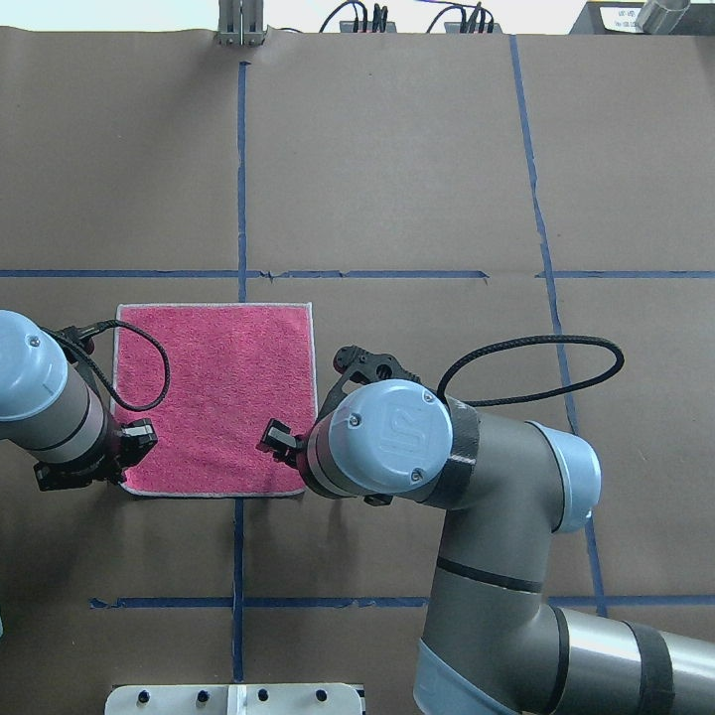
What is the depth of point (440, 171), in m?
0.956
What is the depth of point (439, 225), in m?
0.928
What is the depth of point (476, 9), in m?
1.131
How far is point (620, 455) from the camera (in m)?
0.819
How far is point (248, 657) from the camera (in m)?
0.734
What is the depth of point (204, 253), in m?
0.906
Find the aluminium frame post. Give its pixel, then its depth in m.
(240, 23), 0.992 m
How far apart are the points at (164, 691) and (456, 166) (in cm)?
75.4
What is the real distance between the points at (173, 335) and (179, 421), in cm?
11.1
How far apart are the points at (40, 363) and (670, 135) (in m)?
0.944
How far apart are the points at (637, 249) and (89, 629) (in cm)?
82.0
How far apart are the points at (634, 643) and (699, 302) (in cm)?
58.0
